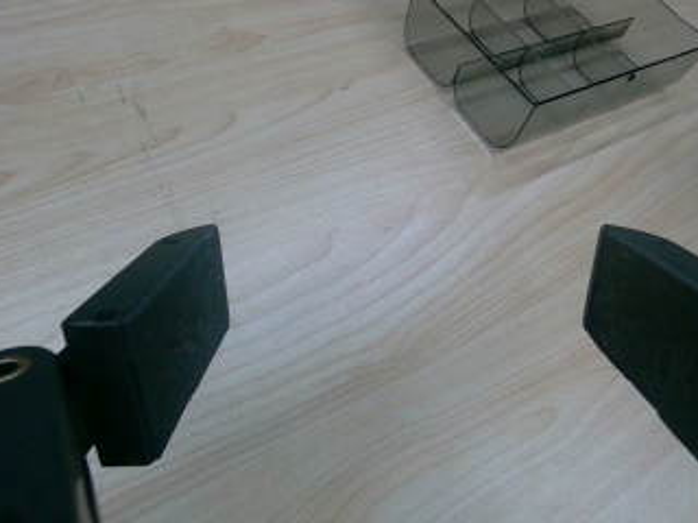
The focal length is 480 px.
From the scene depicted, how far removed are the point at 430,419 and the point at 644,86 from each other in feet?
0.964

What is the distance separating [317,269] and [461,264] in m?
0.076

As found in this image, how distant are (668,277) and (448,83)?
0.873 feet

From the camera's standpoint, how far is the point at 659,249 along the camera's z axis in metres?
0.086

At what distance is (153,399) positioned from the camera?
0.250 ft

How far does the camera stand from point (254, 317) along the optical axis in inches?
8.63

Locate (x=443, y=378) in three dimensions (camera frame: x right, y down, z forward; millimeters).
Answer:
(44, 54, 216)

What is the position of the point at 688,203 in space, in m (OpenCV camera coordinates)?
(0.224, -0.038, 0.298)

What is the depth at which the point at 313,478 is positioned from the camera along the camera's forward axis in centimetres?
18.8

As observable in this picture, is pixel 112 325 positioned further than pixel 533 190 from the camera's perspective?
No

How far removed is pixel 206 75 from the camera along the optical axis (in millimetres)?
296

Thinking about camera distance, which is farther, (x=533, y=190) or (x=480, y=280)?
(x=533, y=190)

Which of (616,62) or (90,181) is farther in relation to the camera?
(616,62)

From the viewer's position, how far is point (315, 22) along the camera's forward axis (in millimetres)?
338

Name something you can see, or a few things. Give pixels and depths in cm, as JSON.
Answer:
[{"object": "box", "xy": [555, 55], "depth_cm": 34.5}]

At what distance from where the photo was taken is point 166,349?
3.17 inches

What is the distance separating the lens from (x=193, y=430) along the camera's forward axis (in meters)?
0.191

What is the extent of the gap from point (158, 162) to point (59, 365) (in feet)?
0.676
